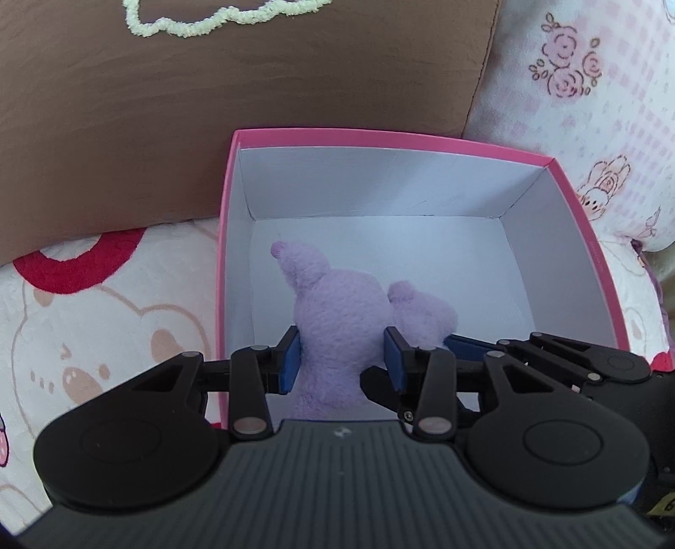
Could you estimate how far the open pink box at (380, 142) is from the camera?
21.9 centimetres
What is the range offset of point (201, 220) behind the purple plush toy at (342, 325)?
14.5 centimetres
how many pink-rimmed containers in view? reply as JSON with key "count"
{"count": 1}
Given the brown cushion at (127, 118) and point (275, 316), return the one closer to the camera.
the brown cushion at (127, 118)
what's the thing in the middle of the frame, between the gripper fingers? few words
purple plush toy
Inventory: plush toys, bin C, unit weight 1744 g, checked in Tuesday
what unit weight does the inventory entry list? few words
1744 g
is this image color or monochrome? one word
Color
